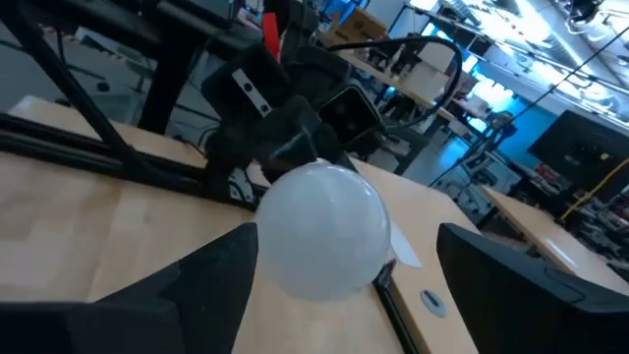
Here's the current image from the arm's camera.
The remaining forward travel before the fingers are even with the lightbulb at pixel (319, 231) is 0.03m.
The side offset from the fingertips to the lightbulb at pixel (319, 231) works out to 0.01m to the left.
